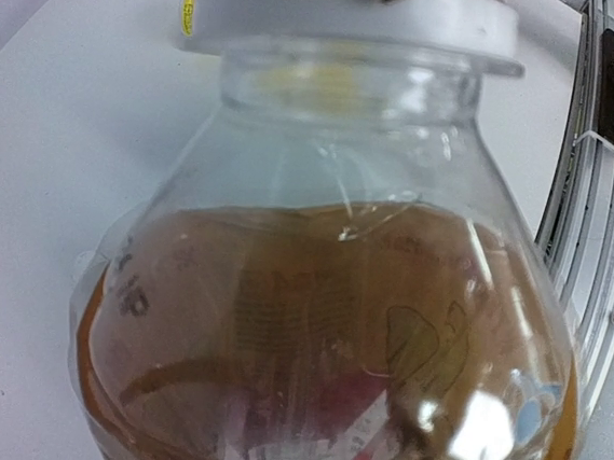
The camera depth at point x=239, y=166 is 29.0 cm.
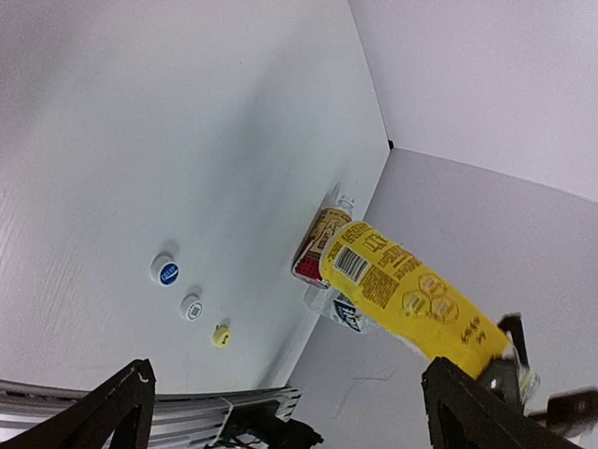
The camera depth at point x=248, y=131 is 37.9 cm.
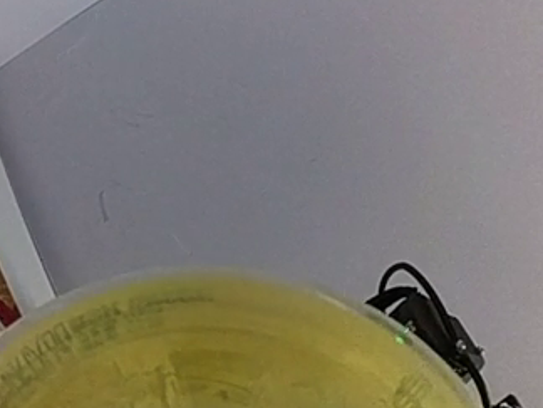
The camera depth at point x=39, y=68 is 85.1 cm.
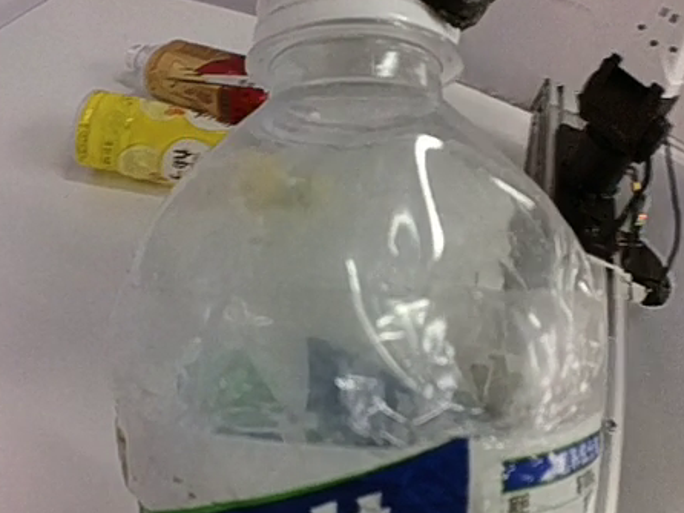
The camera depth at point x=140, y=106 is 39.1 cm.
